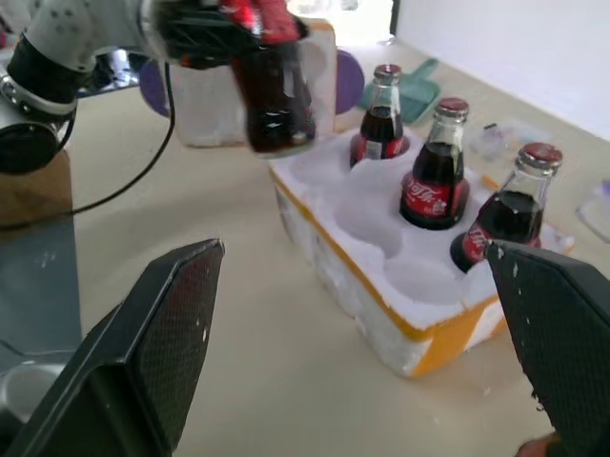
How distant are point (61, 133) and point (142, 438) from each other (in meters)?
0.379

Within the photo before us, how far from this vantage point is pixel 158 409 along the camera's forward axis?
0.063m

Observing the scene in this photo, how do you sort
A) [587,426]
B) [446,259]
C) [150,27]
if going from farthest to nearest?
[446,259] → [150,27] → [587,426]

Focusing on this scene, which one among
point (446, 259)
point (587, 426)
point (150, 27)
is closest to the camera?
point (587, 426)

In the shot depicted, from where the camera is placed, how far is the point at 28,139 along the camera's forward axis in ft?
1.097

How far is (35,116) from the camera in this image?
0.330m

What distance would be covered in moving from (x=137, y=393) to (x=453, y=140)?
323mm

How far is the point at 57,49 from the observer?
0.983ft

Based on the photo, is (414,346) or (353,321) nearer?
(414,346)

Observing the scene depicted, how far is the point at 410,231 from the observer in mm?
358

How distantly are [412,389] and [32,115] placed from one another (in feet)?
1.360

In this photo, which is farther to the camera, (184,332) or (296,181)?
(296,181)

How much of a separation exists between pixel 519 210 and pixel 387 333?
0.446 feet

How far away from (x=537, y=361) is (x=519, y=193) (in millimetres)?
231

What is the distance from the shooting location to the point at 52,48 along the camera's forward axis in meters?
0.299

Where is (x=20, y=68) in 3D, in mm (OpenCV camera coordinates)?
(-234, -134, 310)

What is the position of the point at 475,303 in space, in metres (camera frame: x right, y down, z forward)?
(0.125, 0.054, 0.268)

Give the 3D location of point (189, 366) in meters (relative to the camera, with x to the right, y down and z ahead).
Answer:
(-0.022, 0.028, 0.076)

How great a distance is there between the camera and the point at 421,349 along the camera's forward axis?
27.3 cm

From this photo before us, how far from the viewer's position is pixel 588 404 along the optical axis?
64mm

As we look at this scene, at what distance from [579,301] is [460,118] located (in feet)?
0.911

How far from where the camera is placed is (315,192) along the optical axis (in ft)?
1.203

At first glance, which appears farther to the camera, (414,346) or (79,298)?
(79,298)
